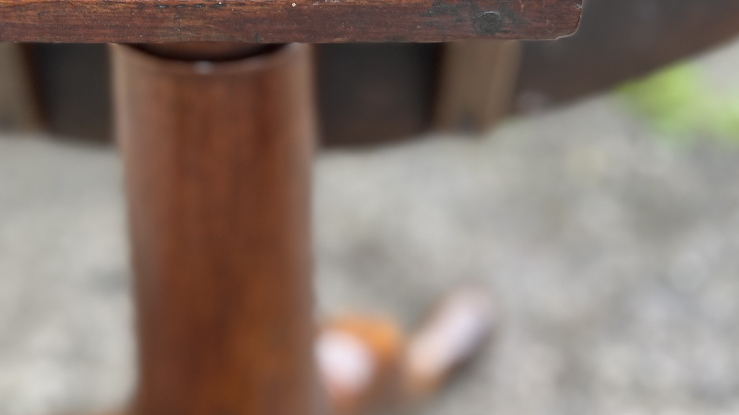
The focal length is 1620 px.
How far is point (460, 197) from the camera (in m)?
1.074
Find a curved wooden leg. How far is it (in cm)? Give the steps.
Location: (397, 356)
Opposite edges: (324, 386), (495, 313)
Size in the image = sqrt((495 - 324)^2 + (386 - 313)^2) = 186 px
Physical size ≈ 10.2 cm
Distance from the camera = focal length * physical size / size in the image = 1620 * 10.2 / 186 = 88.8 cm
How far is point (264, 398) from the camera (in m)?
0.674
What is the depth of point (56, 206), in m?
1.095
